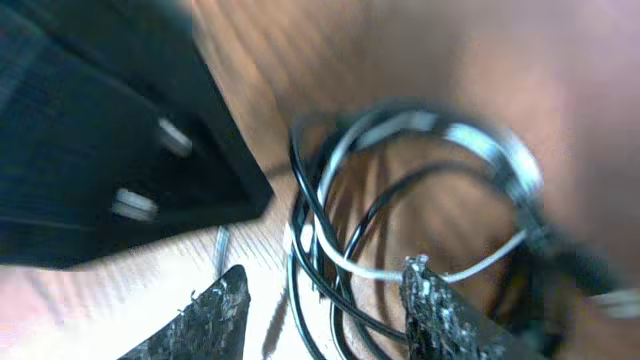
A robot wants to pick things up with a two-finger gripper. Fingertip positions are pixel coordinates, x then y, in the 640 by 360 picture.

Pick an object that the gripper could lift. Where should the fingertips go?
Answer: [[281, 151], [371, 175]]

